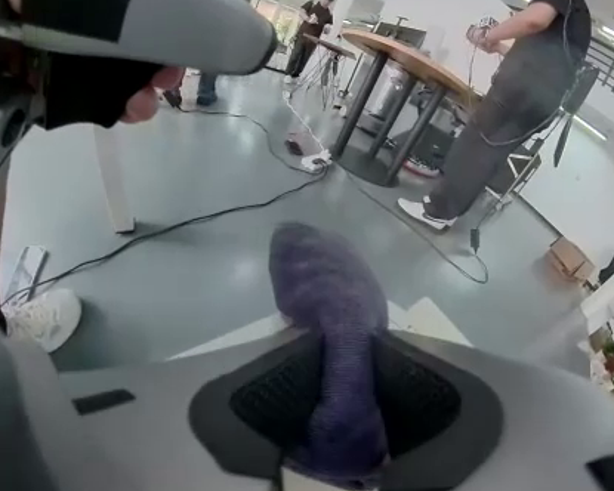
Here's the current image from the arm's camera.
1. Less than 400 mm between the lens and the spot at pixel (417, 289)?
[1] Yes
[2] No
[2]
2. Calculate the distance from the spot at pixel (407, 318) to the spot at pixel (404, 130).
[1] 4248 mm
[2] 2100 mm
[2]
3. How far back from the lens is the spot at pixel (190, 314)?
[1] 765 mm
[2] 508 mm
[2]
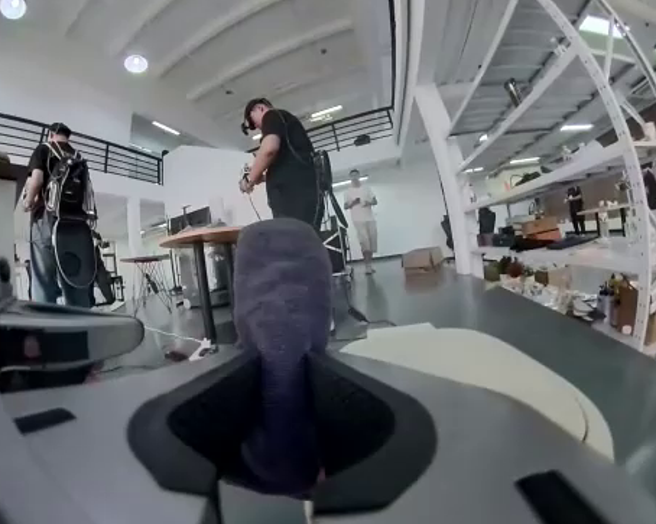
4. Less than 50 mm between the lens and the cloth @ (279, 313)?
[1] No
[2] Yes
[1]
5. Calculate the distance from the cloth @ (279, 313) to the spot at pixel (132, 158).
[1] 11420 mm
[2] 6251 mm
[2]
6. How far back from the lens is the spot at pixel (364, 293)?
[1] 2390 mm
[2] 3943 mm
[1]
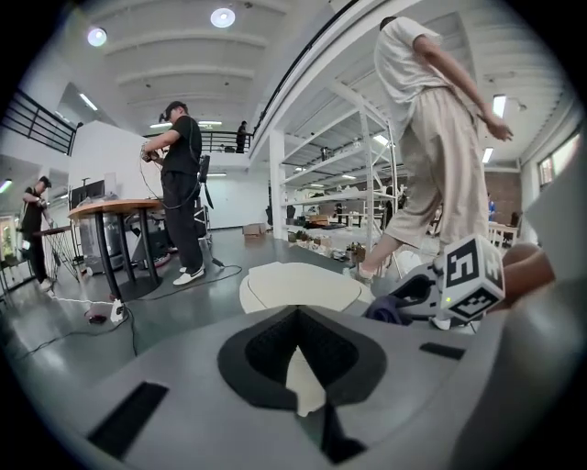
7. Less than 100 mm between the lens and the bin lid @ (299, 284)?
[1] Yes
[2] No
[2]
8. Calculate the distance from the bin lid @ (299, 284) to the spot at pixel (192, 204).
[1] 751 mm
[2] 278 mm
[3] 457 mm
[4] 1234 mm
[4]
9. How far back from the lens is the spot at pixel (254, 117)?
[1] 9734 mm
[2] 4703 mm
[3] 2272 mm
[2]
